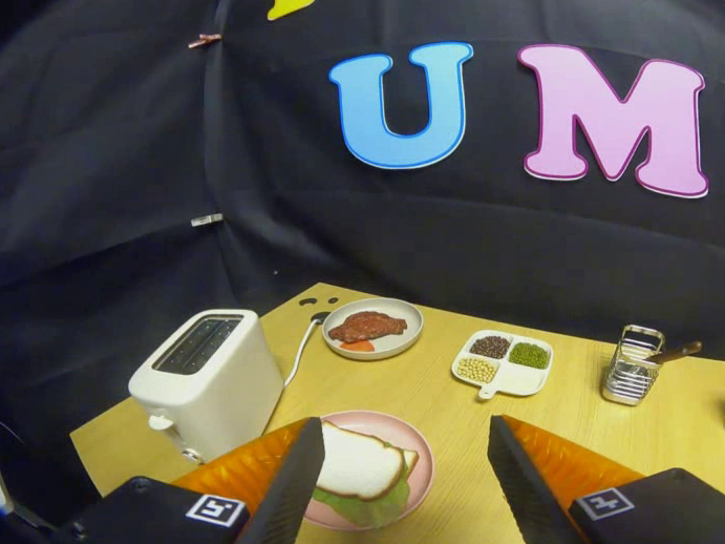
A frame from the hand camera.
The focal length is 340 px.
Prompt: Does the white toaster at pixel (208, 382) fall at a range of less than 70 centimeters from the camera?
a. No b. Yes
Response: b

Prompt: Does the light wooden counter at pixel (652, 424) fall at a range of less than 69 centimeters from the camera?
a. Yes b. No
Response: a

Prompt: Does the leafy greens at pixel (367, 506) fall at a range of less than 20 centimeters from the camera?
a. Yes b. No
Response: b

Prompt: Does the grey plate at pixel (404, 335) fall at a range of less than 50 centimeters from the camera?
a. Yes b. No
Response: b

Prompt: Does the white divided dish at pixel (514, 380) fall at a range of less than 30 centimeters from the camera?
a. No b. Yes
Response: a

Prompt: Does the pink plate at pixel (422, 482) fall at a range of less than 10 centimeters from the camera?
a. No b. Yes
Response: a

